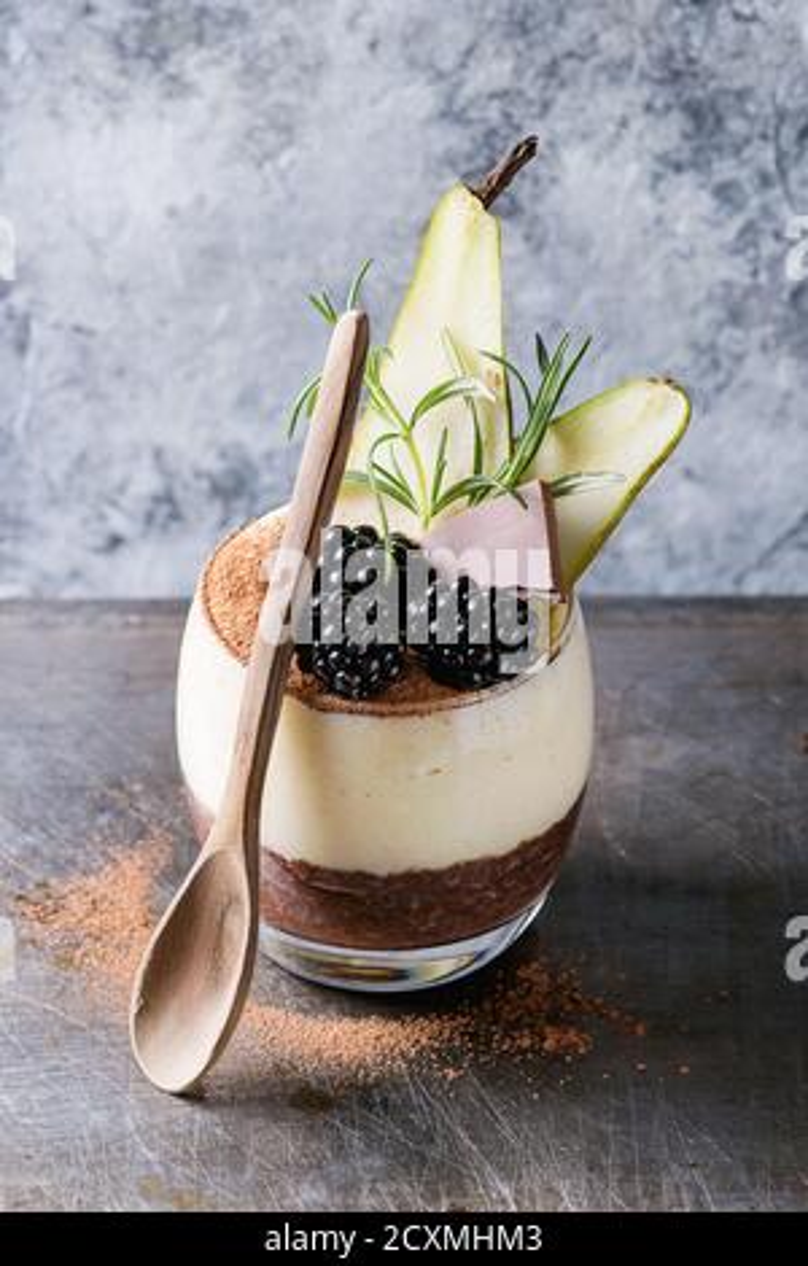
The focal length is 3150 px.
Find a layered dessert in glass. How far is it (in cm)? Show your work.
Pixel: (445, 704)
Endpoints: (348, 987), (518, 146)
Span in pixels = √((518 − 348)² + (987 − 146)²) = 858 px
Actual span ≈ 17.2 cm
Depth = focal length × actual span / span in pixels = 3150 × 17.2 / 858 = 63.1 cm
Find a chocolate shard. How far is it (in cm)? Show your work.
Pixel: (502, 542)
Endpoints: (424, 545), (556, 542)
Span in pixels = √((556 − 424)² + (545 − 542)²) = 132 px
Actual span ≈ 2.6 cm
Depth = focal length × actual span / span in pixels = 3150 × 2.6 / 132 = 62.0 cm
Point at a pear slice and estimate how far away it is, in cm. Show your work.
Pixel: (432, 354)
Endpoints: (399, 526), (478, 197)
Span in pixels = √((478 − 399)² + (526 − 197)²) = 338 px
Actual span ≈ 6.9 cm
Depth = focal length × actual span / span in pixels = 3150 × 6.9 / 338 = 64.3 cm
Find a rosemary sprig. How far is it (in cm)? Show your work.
Pixel: (472, 391)
Endpoints: (292, 408), (620, 478)
Span in pixels = √((620 − 292)² + (478 − 408)²) = 335 px
Actual span ≈ 6.8 cm
Depth = focal length × actual span / span in pixels = 3150 × 6.8 / 335 = 63.9 cm
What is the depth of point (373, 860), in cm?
62.4
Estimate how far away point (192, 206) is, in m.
0.816
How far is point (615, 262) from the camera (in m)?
0.822
